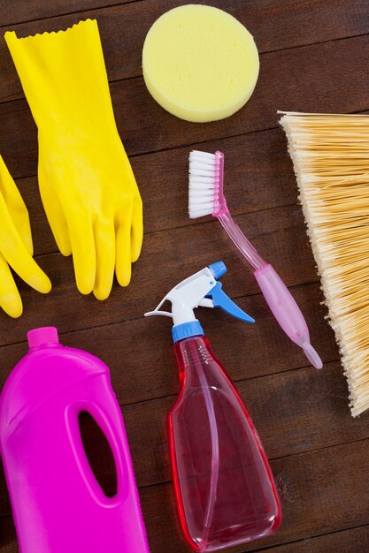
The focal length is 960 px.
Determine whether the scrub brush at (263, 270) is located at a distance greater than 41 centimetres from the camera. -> yes
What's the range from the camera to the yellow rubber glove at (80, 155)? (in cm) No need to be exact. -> The depth is 92 centimetres.
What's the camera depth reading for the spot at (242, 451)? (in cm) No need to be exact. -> 89 centimetres from the camera.
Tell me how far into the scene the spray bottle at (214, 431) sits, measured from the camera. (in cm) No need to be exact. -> It's roughly 89 centimetres from the lens.
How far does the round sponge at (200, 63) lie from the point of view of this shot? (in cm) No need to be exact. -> It's roughly 94 centimetres from the lens.
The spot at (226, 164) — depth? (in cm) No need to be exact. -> The depth is 96 centimetres.
